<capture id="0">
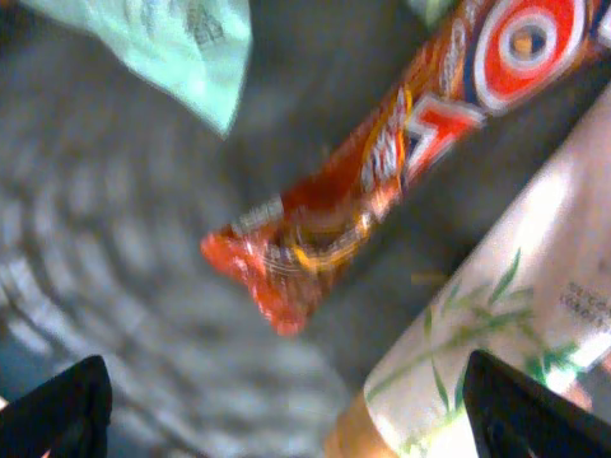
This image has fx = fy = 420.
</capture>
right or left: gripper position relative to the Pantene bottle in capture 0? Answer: left
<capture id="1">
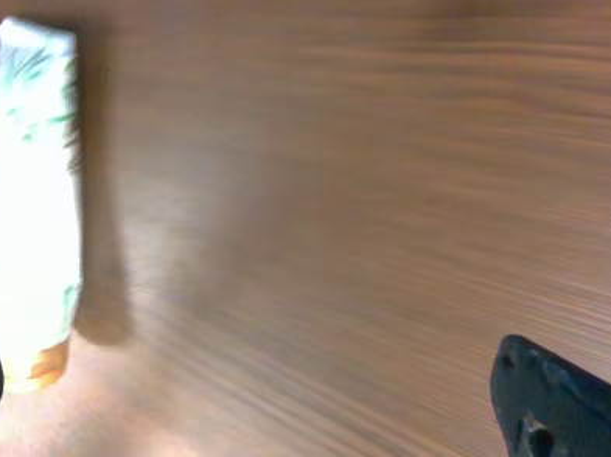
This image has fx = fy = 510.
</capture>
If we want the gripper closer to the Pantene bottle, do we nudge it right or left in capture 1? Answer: left
